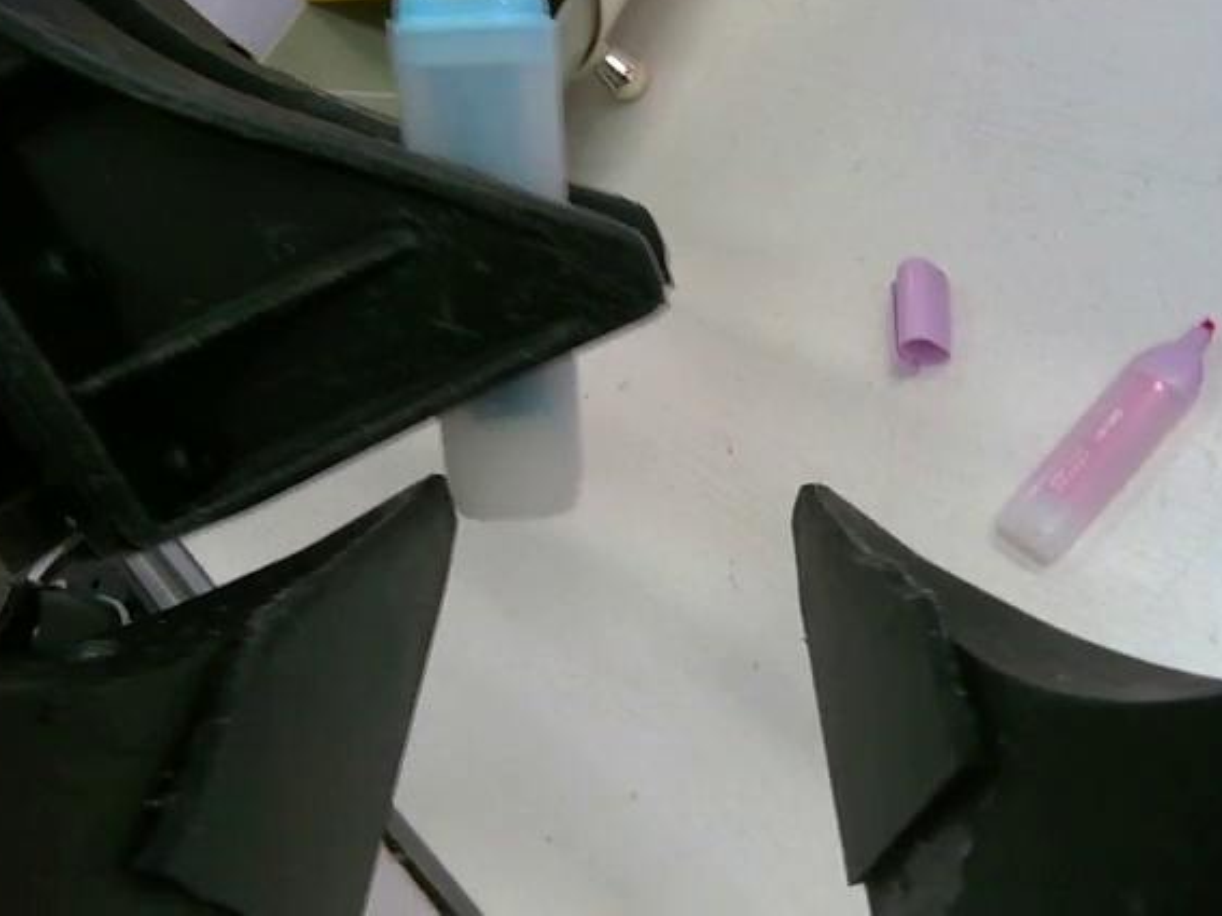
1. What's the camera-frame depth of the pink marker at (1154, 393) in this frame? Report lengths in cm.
I'd estimate 28.4 centimetres.
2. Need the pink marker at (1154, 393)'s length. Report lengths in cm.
About 10.2 centimetres, I think.
